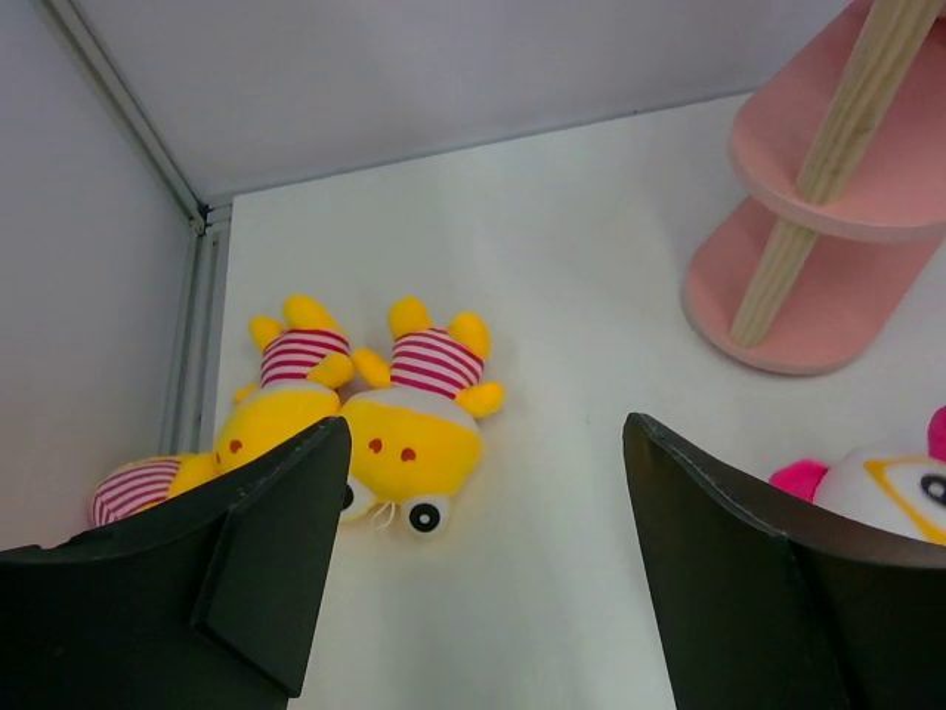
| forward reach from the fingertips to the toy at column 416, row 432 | 159 mm. |
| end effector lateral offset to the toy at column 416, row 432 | Left 52 mm. |
